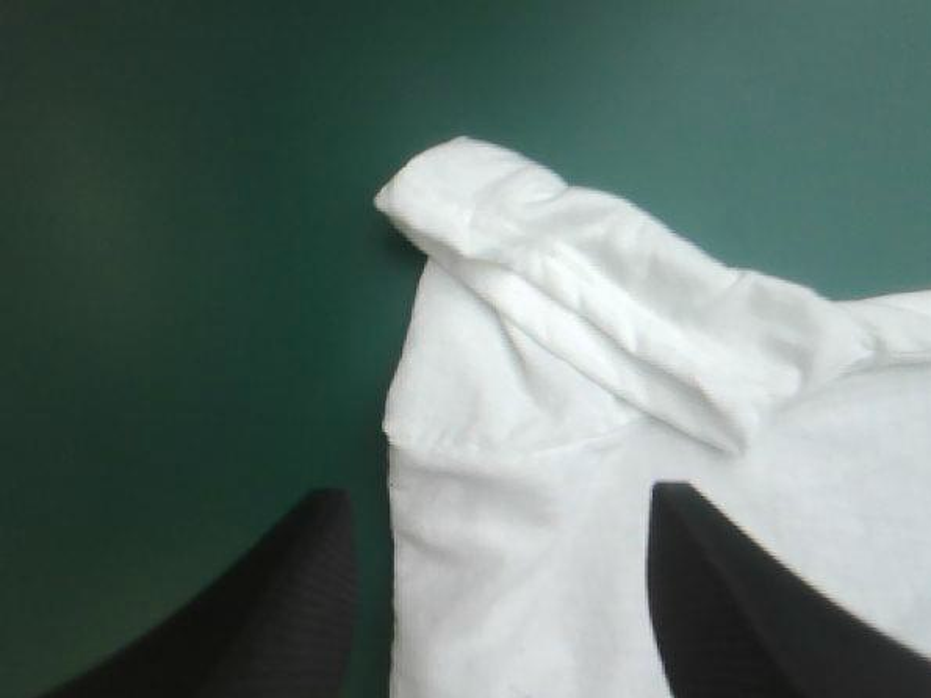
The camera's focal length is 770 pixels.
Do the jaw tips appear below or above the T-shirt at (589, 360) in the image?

Below.

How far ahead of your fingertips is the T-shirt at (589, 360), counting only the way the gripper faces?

15.7 centimetres.

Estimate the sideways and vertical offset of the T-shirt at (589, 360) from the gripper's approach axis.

3.4 centimetres to the right, 3.5 centimetres down.

